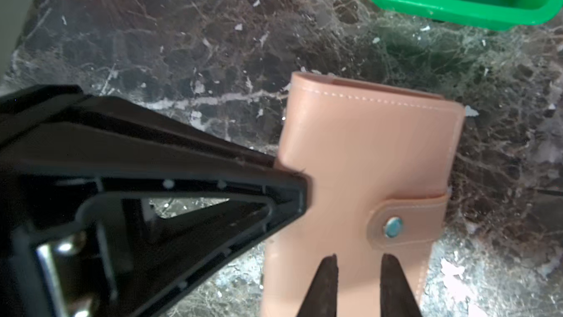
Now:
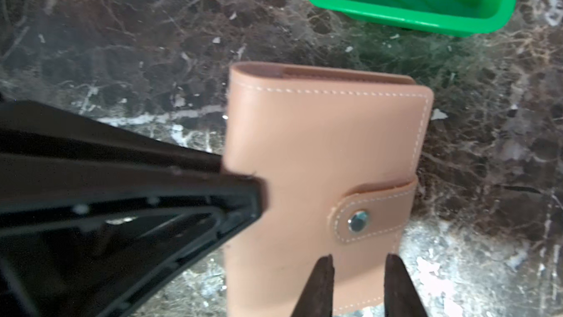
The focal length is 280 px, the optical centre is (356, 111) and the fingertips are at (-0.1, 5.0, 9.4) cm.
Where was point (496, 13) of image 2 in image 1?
[544, 4]
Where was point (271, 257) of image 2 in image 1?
[310, 254]
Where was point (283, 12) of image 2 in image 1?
[308, 0]
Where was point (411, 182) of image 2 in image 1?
[444, 195]
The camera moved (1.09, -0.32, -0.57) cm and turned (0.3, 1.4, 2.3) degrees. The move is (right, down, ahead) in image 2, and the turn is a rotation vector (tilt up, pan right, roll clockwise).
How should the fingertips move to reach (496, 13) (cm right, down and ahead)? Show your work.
Same point in image 1: (544, 4)
Lens distortion: small
With the camera's turn undone = (544, 4) rotated by (-0.3, -1.4, -2.3) degrees = (530, 0)
Parallax in x = 530 - 496 = 34 px
Pixels from centre = 530 - 356 = 174 px
Depth = (focal length × move right - pixels from centre × move ahead) / parallax = (280 × 1.09 - 174 × (-0.57)) / 34 = (305.2 - (-99.18)) / 34 = 404.38 / 34 = 11.9 cm
Right of the camera ≈ 6.0 cm
Down from the camera ≈ -3.9 cm
From the fingertips = (right, down, depth) - fingertips = (6.0, -3.9, 11.9) - (-0.1, 5.0, 9.4) = (6.1, -8.9, 2.5) cm
Between the fingers? no
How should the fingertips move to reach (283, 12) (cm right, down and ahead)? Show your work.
Same point in image 1: (308, 0)
Lens distortion: small
With the camera's turn undone = (308, 0) rotated by (-0.3, -1.4, -2.3) degrees = (297, 3)
Parallax in x = 297 - 283 = 14 px
Pixels from centre = 297 - 356 = -59 px
Depth = (focal length × move right - pixels from centre × move ahead) / parallax = (280 × 1.09 - (-59) × (-0.57)) / 14 = (305.2 - 33.63) / 14 = 271.57 / 14 = 19.4 cm
Right of the camera ≈ -5.1 cm
Down from the camera ≈ -6.4 cm
From the fingertips = (right, down, depth) - fingertips = (-5.1, -6.4, 19.4) - (-0.1, 5.0, 9.4) = (-5.0, -11.4, 10.0) cm
Between the fingers? no
